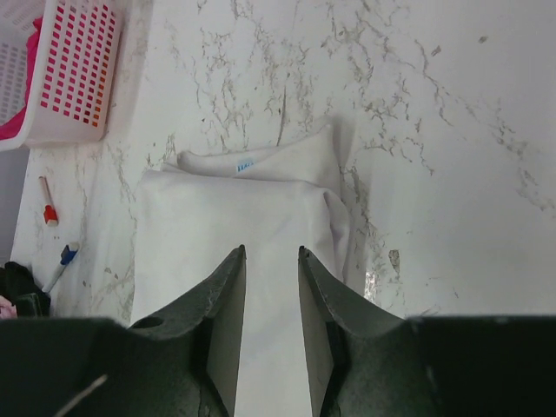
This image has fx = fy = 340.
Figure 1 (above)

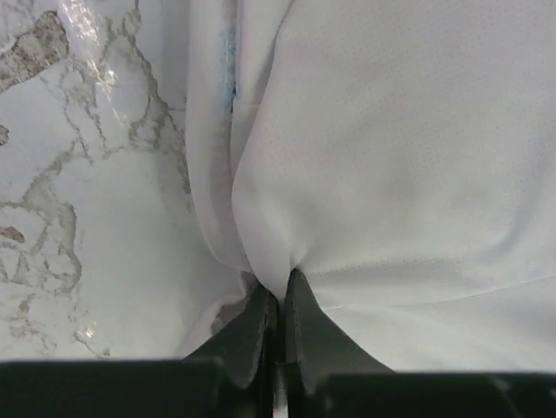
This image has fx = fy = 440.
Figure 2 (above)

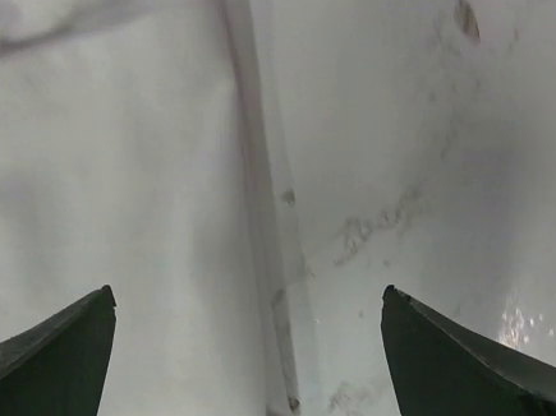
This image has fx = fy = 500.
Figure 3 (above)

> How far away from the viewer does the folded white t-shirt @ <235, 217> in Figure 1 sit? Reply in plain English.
About 28.1 centimeters from the camera.
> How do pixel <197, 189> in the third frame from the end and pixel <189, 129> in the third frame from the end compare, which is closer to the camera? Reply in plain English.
Pixel <197, 189> in the third frame from the end, I think.
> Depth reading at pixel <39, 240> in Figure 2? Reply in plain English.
It's about 12.8 centimeters away.
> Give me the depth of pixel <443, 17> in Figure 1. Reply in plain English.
It's about 22.9 centimeters away.
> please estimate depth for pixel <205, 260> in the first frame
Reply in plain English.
Estimated at 29.3 centimeters.
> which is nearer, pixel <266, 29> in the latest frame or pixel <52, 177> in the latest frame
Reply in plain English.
Going with pixel <266, 29> in the latest frame.
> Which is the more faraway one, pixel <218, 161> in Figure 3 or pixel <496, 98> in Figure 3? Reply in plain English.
Pixel <218, 161> in Figure 3 is further away.
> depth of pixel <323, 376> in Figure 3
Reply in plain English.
Depth: 18.5 centimeters.
